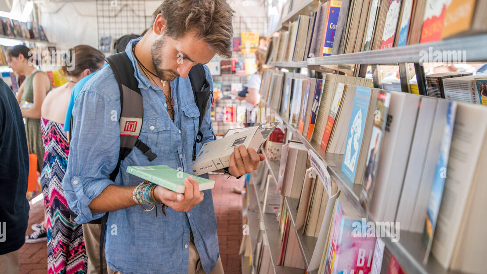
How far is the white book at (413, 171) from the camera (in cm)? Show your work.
Edges: (429, 97), (402, 229)
True size ≈ 27.6 cm
Size in pixels = sqrt((429 - 402)^2 + (229 - 97)^2) = 135 px
Focal length ≈ 330 px
Distance from the camera = focal length * true size / size in pixels = 330 * 27.6 / 135 = 67.5 cm
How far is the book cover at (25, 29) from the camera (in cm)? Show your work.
Edges: (22, 21), (27, 39)
True size ≈ 32.9 cm
Size in pixels = sqrt((27 - 22)^2 + (39 - 21)^2) = 19 px
Distance from the camera = focal length * true size / size in pixels = 330 * 32.9 / 19 = 571.4 cm
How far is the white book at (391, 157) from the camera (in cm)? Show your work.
Edges: (406, 92), (382, 221)
True size ≈ 27.7 cm
Size in pixels = sqrt((406 - 382)^2 + (221 - 92)^2) = 131 px
Distance from the camera = focal length * true size / size in pixels = 330 * 27.7 / 131 = 69.8 cm
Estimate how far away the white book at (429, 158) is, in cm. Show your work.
Edges: (445, 100), (415, 232)
True size ≈ 27.3 cm
Size in pixels = sqrt((445 - 415)^2 + (232 - 100)^2) = 135 px
Distance from the camera = focal length * true size / size in pixels = 330 * 27.3 / 135 = 66.7 cm
